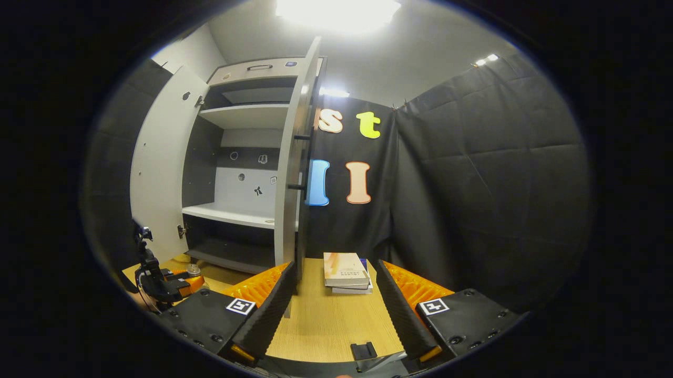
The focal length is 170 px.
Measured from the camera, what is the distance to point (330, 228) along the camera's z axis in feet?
3.347

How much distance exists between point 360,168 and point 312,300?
912mm

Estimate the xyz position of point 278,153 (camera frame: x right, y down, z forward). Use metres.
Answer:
(-0.303, -0.235, 0.808)

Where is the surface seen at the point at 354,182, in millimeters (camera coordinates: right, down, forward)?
(110, -77, 1072)

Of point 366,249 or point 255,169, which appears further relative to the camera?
point 366,249

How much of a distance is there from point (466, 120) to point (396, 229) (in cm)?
88.6

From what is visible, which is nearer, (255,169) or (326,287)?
(326,287)

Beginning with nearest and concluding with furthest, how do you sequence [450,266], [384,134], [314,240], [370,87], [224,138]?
[450,266]
[224,138]
[314,240]
[384,134]
[370,87]

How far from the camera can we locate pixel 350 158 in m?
1.087

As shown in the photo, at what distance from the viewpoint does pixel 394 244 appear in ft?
3.529

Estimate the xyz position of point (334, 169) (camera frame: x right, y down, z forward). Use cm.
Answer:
(-1.5, -16.9, 104.3)

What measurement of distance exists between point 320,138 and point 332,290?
97.7cm

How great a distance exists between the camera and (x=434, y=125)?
0.806 meters

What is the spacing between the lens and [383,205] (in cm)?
113.8

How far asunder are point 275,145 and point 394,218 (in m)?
0.919

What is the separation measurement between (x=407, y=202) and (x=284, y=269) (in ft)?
3.349

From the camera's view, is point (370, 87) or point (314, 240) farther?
point (370, 87)

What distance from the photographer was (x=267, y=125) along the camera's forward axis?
74.6cm

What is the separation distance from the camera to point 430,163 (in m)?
0.847

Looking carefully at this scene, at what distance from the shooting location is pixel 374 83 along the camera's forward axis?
1.373 m

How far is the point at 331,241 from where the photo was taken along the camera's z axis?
1.025 m

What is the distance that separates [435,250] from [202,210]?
113.2 centimetres

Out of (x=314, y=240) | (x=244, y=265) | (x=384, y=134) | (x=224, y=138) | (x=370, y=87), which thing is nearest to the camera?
(x=244, y=265)
